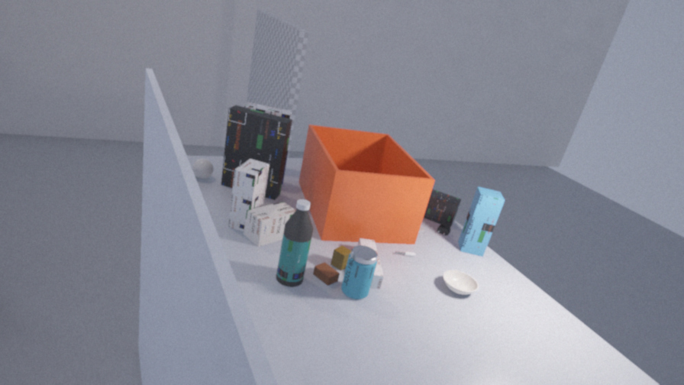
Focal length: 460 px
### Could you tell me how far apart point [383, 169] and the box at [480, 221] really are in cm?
42

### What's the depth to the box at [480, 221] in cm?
138

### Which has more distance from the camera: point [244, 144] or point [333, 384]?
point [244, 144]

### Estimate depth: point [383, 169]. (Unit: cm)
166

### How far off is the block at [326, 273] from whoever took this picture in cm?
113

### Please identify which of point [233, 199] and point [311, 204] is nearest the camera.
point [233, 199]

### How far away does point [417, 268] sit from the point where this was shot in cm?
128

